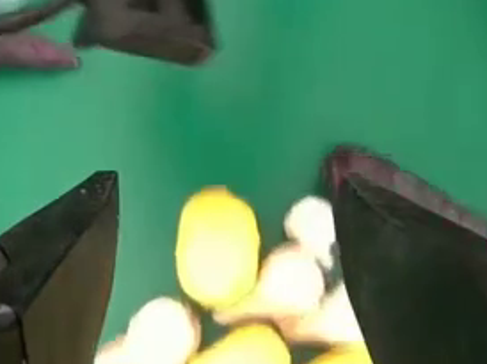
required jaw opening for the lemon (centimetres) = 5
the lemon distance to camera (centimetres) = 34
the lemon overall length (centimetres) = 7
